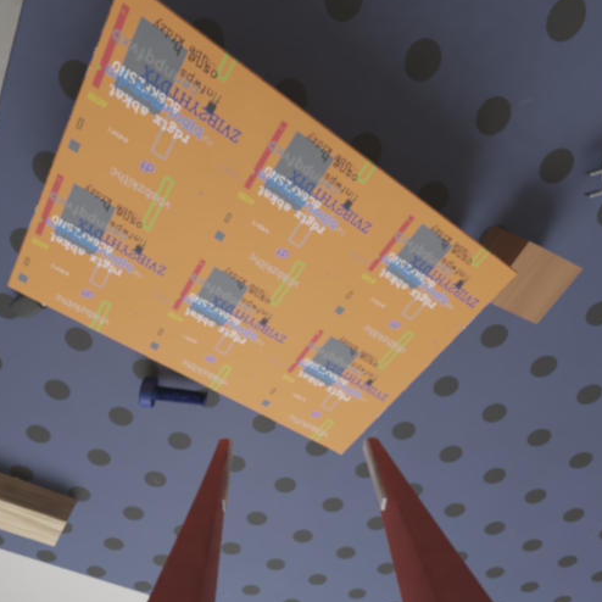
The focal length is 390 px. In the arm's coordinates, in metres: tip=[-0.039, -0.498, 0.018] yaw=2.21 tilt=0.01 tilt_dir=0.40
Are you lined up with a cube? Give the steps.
Cube: at (533, 276)
Going straight down, the gripper lands at: (288, 333)
Gap right in the image ≈ 0.144 m
Gap up in the image ≈ 0.021 m
Image right, in the arm's axes = (cos(yaw), sin(yaw)) = (cos(2.21), sin(2.21)) = (-0.597, 0.803)
Image up, in the arm's axes = (-sin(yaw), cos(yaw)) = (-0.803, -0.597)
Move = gap right × image right + gap up × image up = 0.144 × (-0.597, 0.803) + 0.021 × (-0.803, -0.597) = (-0.103, 0.103) m
New position = tip + move = (-0.039, -0.498) + (-0.103, 0.103) = (-0.142, -0.395) m
Length of the move = √((-0.103)² + 0.103²) = 0.146 m
Lined up (within 0.02 m)? 0.146 ≥ 0.02, so no
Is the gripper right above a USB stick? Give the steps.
USB stick: at (26, 306)
Going straight down, the gripper lands at: (288, 333)
Gap right in the image ≈ -0.176 m
Gap up in the image ≈ -0.010 m (measured in the arm's xy plane; from this camera angle, the point appears above the landing spot)
Image right, in the arm's axes = (cos(yaw), sin(yaw)) = (cos(2.21), sin(2.21)) = (-0.597, 0.803)
Image up, in the arm's axes = (-sin(yaw), cos(yaw)) = (-0.803, -0.597)
Move = gap right × image right + gap up × image up = -0.176 × (-0.597, 0.803) + (-0.010) × (-0.803, -0.597) = (0.113, -0.135) m
New position = tip + move = (-0.039, -0.498) + (0.113, -0.135) = (0.074, -0.633) m
Length of the move = √(0.113² + (-0.135)²) = 0.176 m
Lined up (within 0.02 m)? 0.176 ≥ 0.02, so no
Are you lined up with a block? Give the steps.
Block: at (5, 502)
Going straight down, the gripper lands at: (288, 333)
Gap right in the image ≈ -0.236 m
Gap up in the image ≈ -0.187 m
Image right, in the arm's axes = (cos(yaw), sin(yaw)) = (cos(2.21), sin(2.21)) = (-0.597, 0.803)
Image up, in the arm's axes = (-sin(yaw), cos(yaw)) = (-0.803, -0.597)
Move = gap right × image right + gap up × image up = -0.236 × (-0.597, 0.803) + (-0.187) × (-0.803, -0.597) = (0.291, -0.078) m
New position = tip + move = (-0.039, -0.498) + (0.291, -0.078) = (0.252, -0.576) m
Length of the move = √(0.291² + (-0.078)²) = 0.301 m
Lined up (within 0.02 m)? 0.301 ≥ 0.02, so no
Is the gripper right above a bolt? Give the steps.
Bolt: at (167, 394)
Going straight down, the gripper lands at: (288, 333)
Gap right in the image ≈ -0.087 m
Gap up in the image ≈ -0.081 m
Image right, in the arm's axes = (cos(yaw), sin(yaw)) = (cos(2.21), sin(2.21)) = (-0.597, 0.803)
Image up, in the arm's axes = (-sin(yaw), cos(yaw)) = (-0.803, -0.597)
Move = gap right × image right + gap up × image up = -0.087 × (-0.597, 0.803) + (-0.081) × (-0.803, -0.597) = (0.117, -0.022) m
New position = tip + move = (-0.039, -0.498) + (0.117, -0.022) = (0.078, -0.520) m
Length of the move = √(0.117² + (-0.022)²) = 0.119 m
Lined up (within 0.02 m)? 0.119 ≥ 0.02, so no
